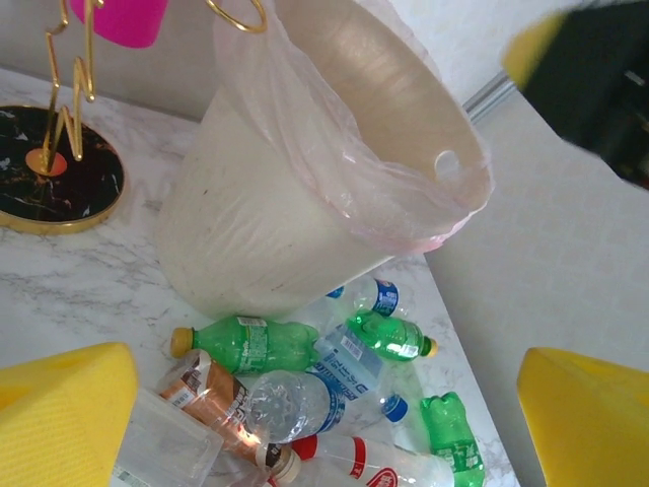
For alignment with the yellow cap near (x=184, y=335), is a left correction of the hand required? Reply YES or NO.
YES

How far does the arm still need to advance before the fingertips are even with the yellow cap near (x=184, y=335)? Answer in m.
0.231m

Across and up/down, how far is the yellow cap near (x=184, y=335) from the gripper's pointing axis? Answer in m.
0.146m to the left, 0.207m down

